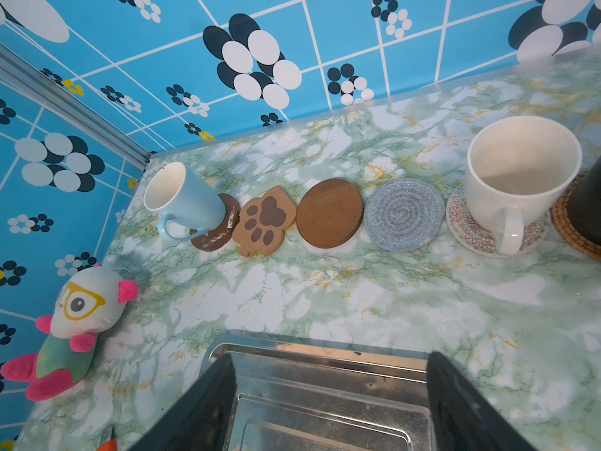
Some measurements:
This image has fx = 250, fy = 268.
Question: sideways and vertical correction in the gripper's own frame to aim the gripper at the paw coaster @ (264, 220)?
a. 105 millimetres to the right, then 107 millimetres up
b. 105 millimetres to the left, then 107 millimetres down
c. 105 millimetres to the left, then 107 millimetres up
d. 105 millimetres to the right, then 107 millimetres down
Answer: b

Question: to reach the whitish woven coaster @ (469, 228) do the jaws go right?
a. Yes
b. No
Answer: a

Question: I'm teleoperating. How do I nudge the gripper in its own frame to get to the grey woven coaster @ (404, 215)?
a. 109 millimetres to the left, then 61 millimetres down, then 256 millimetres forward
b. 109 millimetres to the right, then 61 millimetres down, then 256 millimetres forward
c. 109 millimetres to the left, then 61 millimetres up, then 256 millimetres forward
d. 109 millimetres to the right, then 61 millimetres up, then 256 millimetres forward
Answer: b

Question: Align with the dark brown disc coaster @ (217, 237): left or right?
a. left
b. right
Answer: a

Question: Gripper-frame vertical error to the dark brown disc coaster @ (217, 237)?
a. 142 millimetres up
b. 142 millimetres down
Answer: b

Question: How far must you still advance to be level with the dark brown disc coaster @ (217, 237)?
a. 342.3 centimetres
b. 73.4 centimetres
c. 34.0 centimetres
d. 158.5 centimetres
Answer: c

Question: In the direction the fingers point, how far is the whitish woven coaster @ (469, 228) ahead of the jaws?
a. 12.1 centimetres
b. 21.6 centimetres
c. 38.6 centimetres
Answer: b

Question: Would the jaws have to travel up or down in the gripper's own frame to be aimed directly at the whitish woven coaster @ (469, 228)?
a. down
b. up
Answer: a

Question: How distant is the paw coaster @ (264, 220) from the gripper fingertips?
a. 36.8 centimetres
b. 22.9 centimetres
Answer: a

